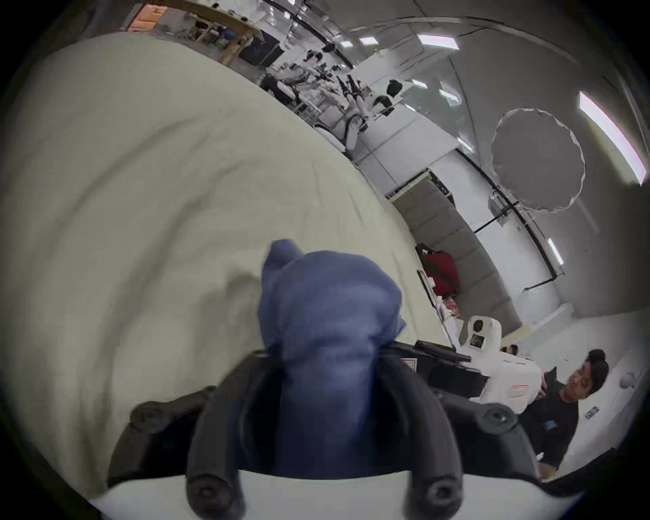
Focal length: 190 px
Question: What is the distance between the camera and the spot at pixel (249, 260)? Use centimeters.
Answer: 13.9 cm.

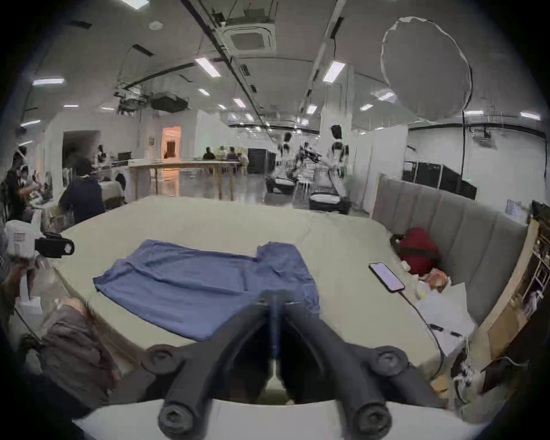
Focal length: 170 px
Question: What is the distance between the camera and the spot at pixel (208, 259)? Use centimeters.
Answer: 51.0 cm.

